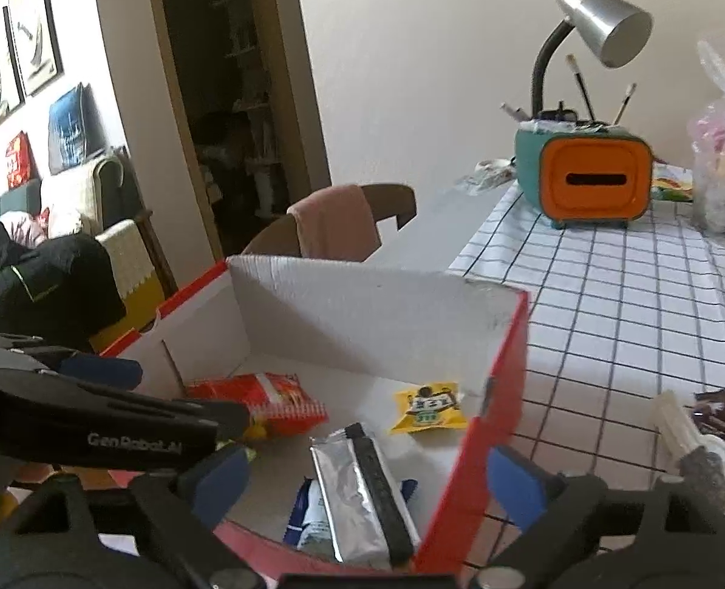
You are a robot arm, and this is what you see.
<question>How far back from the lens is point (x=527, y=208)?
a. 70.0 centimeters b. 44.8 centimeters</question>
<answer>a.</answer>
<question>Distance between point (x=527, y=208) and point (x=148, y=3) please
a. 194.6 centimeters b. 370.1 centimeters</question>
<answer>a.</answer>
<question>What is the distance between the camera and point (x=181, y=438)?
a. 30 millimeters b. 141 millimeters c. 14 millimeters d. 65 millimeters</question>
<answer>b.</answer>
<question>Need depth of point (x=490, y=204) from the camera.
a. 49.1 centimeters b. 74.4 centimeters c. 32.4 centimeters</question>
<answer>b.</answer>
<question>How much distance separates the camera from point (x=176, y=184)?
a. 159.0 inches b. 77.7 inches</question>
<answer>b.</answer>
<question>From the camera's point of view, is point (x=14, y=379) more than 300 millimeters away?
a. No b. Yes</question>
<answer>a.</answer>
